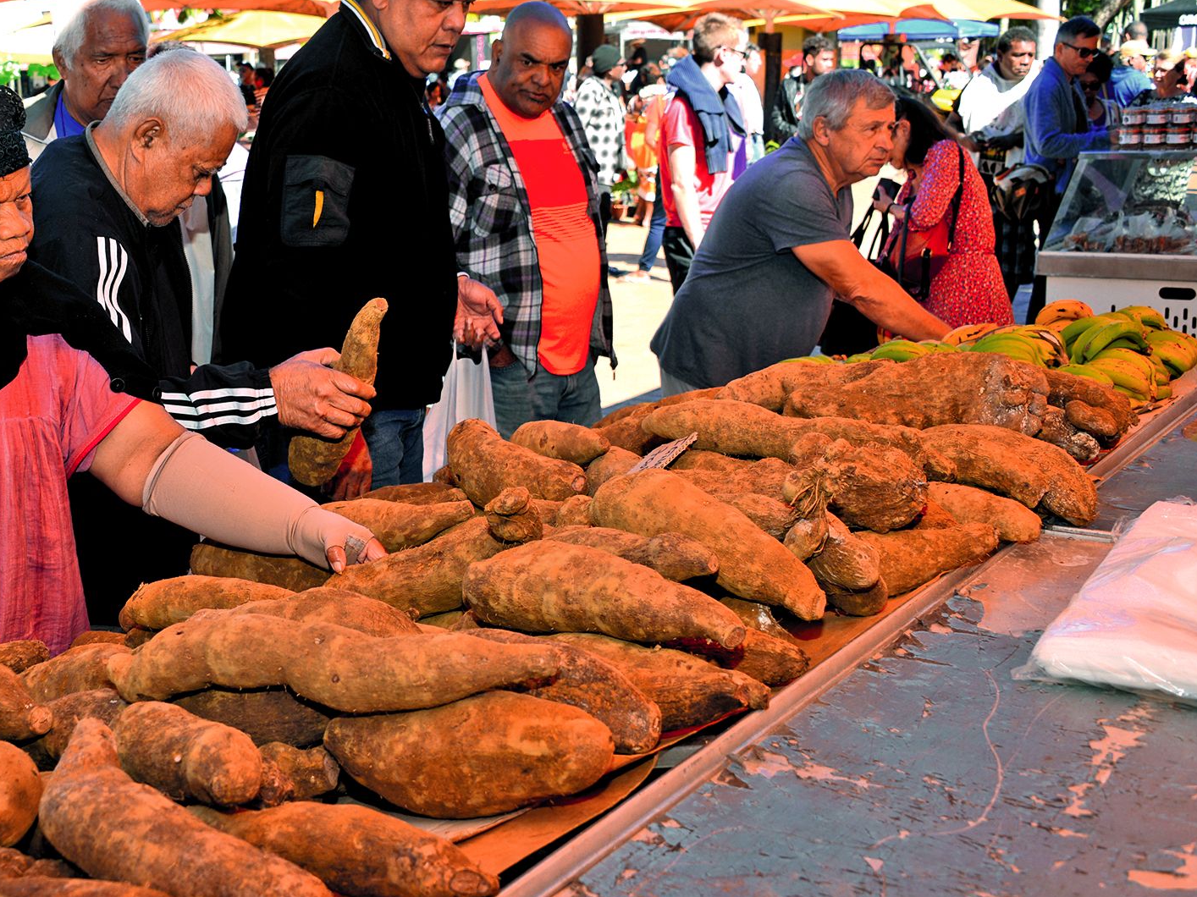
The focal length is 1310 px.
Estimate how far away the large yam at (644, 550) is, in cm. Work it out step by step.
Opposite edges: (568, 525), (716, 573)
Physical span ~ 21.2 cm
Span in the image = sqrt((716 - 568)**2 + (573 - 525)**2) = 156 px
Depth = focal length * physical span / span in the image = 1310 * 21.2 / 156 = 178.0 cm
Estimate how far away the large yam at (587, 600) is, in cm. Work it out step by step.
Opposite edges: (463, 598), (743, 624)
Physical span ~ 36.6 cm
Span in the image = sqrt((743 - 463)**2 + (624 - 598)**2) = 281 px
Depth = focal length * physical span / span in the image = 1310 * 36.6 / 281 = 170.6 cm
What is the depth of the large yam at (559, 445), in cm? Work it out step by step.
Opposite edges: (517, 429), (606, 451)
Physical span ~ 17.8 cm
Span in the image = sqrt((606 - 517)**2 + (451 - 429)**2) = 92 px
Depth = focal length * physical span / span in the image = 1310 * 17.8 / 92 = 253.5 cm
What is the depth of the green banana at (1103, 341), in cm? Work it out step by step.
Opposite edges: (1069, 352), (1143, 335)
Physical span ~ 21.9 cm
Span in the image = sqrt((1143 - 1069)**2 + (352 - 335)**2) = 76 px
Depth = focal length * physical span / span in the image = 1310 * 21.9 / 76 = 377.5 cm
